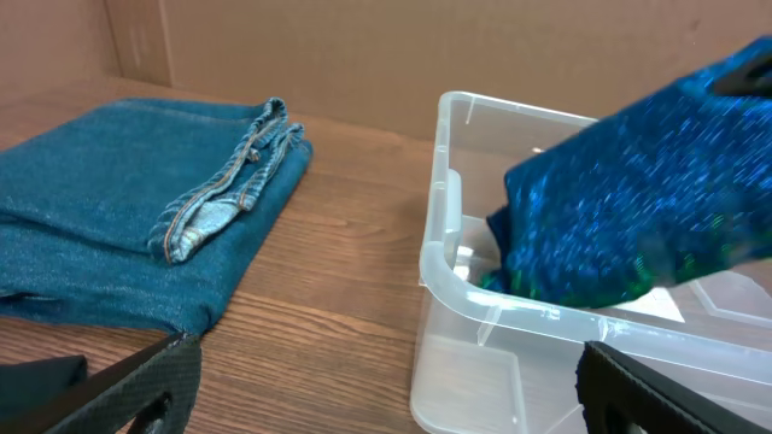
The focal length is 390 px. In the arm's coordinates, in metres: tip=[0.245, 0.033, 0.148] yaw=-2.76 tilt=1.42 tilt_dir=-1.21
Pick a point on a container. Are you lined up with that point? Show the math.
Container: pixel (449, 242)
Going straight down, the gripper lands: below the picture
Error right in the picture: about 0.033 m
Error up in the picture: about 0.086 m
Picture right, in the arm's axes = (cos(yaw), sin(yaw)) = (cos(-2.76), sin(-2.76)) = (-0.928, -0.372)
Picture up, in the arm's axes = (-sin(yaw), cos(yaw)) = (0.372, -0.928)
Move = error right * picture right + error up * picture up = 0.033 * (-0.928, -0.372) + 0.086 * (0.372, -0.928) = (0.001, -0.092) m
Goal = tip + move = (0.245, 0.033) + (0.001, -0.092) = (0.246, -0.059) m
Distance to move = sqrt(0.001^2 + (-0.092)^2) = 0.092 m
Lined up (within 0.02 m)? 0.092 >= 0.02, so no
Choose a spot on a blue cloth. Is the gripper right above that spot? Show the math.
Blue cloth: pixel (627, 217)
Going straight down, the gripper lands: below the picture
Error right in the picture: about 0.154 m
Error up in the picture: about 0.140 m
Picture right, in the arm's axes = (cos(yaw), sin(yaw)) = (cos(-2.76), sin(-2.76)) = (-0.928, -0.372)
Picture up, in the arm's axes = (-sin(yaw), cos(yaw)) = (0.372, -0.928)
Move = error right * picture right + error up * picture up = 0.154 * (-0.928, -0.372) + 0.140 * (0.372, -0.928) = (-0.091, -0.187) m
Goal = tip + move = (0.245, 0.033) + (-0.091, -0.187) = (0.154, -0.154) m
Distance to move = sqrt((-0.091)^2 + (-0.187)^2) = 0.208 m
Lined up (within 0.02 m)? 0.208 >= 0.02, so no
